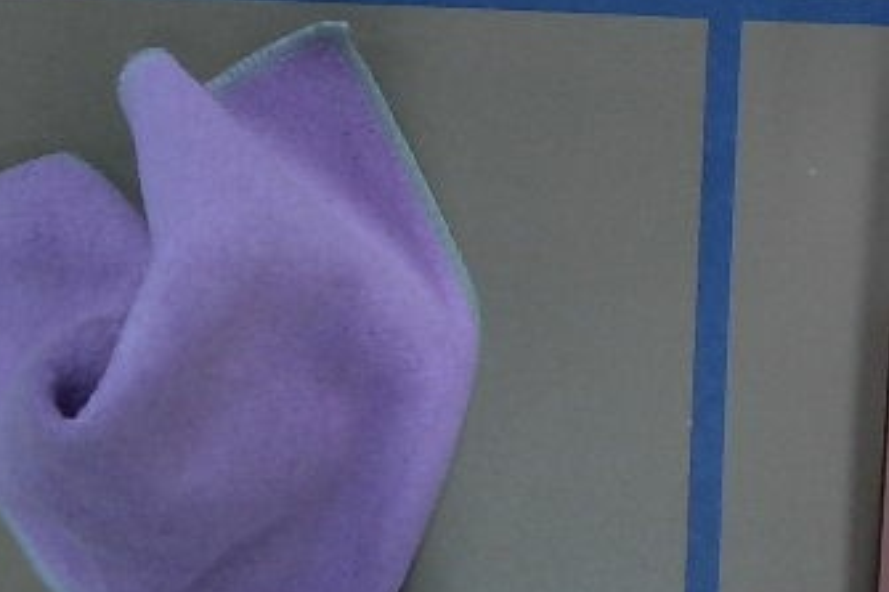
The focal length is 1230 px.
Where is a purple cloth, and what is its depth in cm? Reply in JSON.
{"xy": [218, 386], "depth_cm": 29.7}
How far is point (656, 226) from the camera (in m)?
0.36
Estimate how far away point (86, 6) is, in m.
0.35
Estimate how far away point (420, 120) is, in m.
0.36
